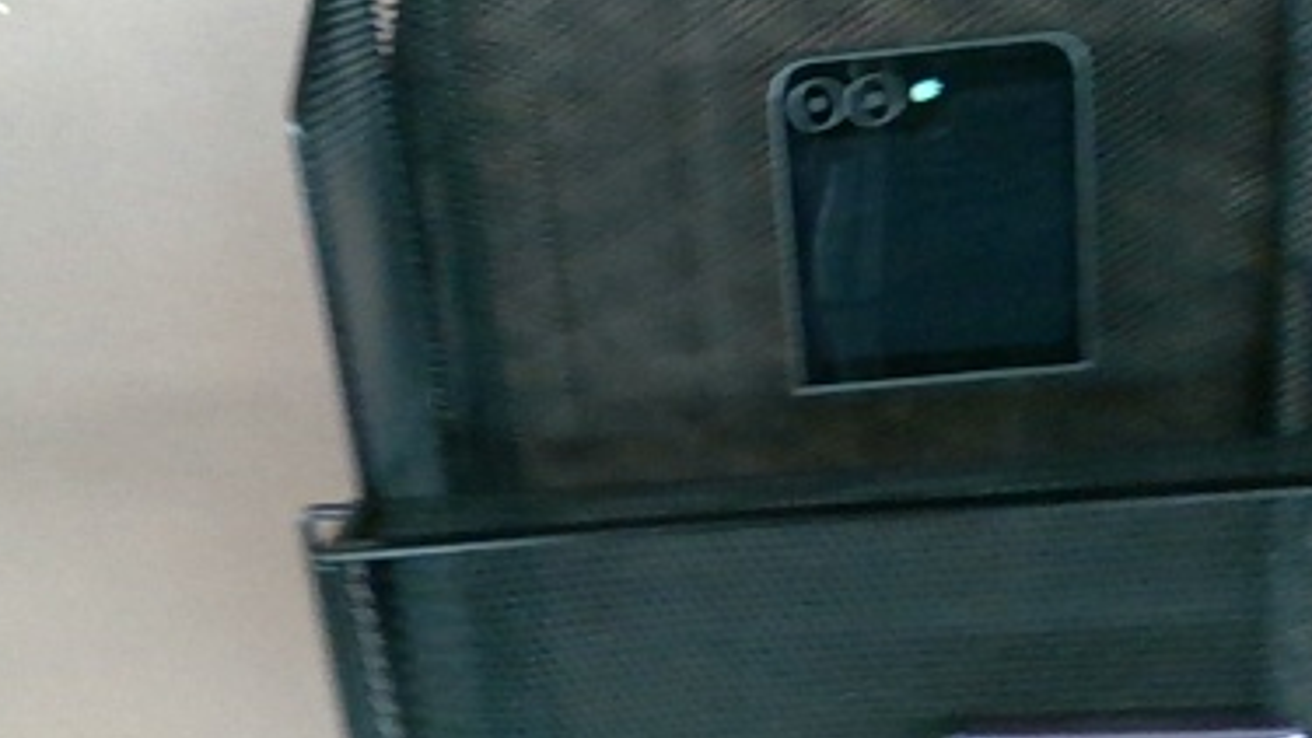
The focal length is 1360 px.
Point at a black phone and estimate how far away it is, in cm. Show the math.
Pixel: (932, 173)
Edges: (924, 45), (953, 380)
Size in the image = √((953 - 924)² + (380 - 45)²) = 336 px
Real size ≈ 8.1 cm
Depth = focal length · real size / size in the image = 1360 · 8.1 / 336 = 32.8 cm
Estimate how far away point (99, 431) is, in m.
0.45
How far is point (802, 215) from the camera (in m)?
0.32
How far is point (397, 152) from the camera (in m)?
0.34
